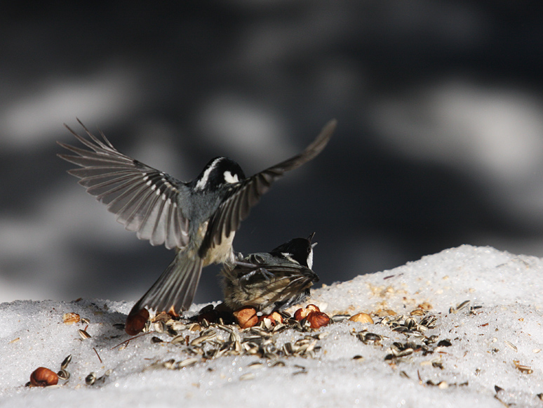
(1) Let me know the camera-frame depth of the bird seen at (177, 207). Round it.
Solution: 26 cm
